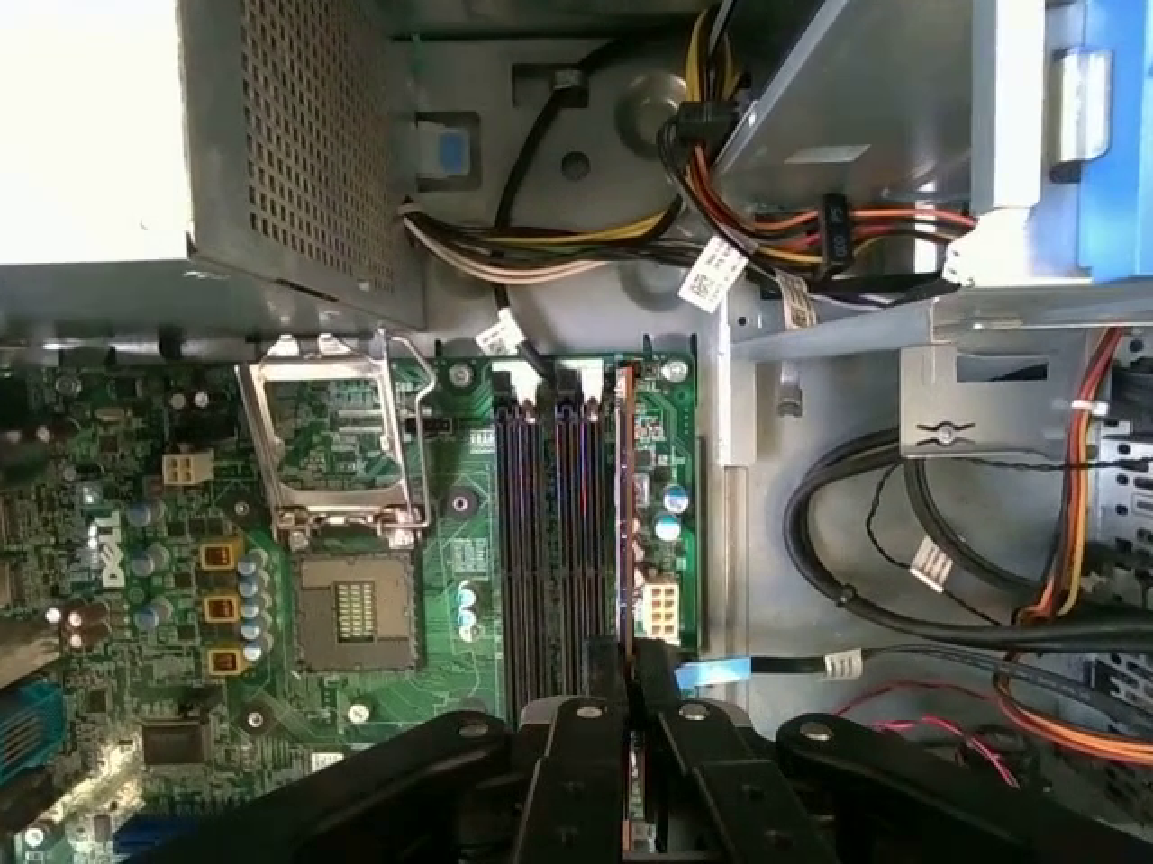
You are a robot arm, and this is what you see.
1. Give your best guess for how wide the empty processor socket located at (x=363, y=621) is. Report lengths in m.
0.039m wide.
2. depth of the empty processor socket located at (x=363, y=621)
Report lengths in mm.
Estimated at 245mm.
